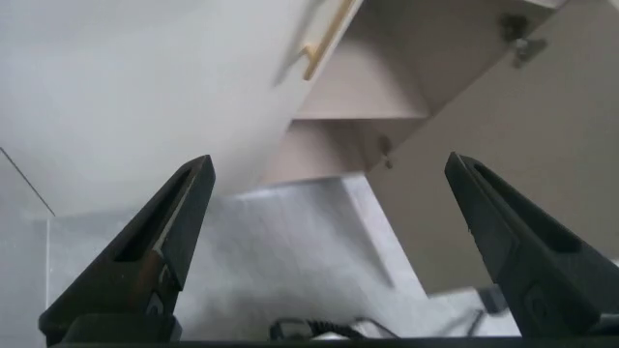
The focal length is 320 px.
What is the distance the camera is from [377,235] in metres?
1.061

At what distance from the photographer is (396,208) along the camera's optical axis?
91.9cm

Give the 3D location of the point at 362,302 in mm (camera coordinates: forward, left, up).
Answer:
(947, -157, -372)

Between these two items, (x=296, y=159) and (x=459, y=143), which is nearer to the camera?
(x=459, y=143)

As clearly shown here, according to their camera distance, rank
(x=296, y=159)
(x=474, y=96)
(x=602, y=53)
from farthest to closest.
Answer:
(x=296, y=159) > (x=474, y=96) > (x=602, y=53)

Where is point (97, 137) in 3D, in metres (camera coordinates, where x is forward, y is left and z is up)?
(0.434, 0.297, 0.057)

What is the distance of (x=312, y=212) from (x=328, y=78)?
1.451ft

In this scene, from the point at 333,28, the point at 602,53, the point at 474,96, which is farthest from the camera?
the point at 474,96

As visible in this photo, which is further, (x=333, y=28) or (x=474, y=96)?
(x=474, y=96)

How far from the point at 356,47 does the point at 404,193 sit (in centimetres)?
41.0

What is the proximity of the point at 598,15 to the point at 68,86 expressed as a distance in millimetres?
732

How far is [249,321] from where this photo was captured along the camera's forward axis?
0.787 meters

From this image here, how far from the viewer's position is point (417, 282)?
1066mm

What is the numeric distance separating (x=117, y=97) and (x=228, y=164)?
0.925 ft

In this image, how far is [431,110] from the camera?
76.1 centimetres

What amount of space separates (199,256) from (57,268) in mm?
291

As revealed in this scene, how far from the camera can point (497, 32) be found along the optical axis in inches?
23.53

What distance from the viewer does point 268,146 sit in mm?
627

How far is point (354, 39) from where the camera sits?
0.797m

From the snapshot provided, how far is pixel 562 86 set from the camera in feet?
1.733

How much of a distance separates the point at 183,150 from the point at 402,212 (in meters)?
0.622

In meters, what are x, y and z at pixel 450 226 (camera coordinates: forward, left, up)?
(0.782, -0.348, -0.119)

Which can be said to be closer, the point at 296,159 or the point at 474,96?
the point at 474,96
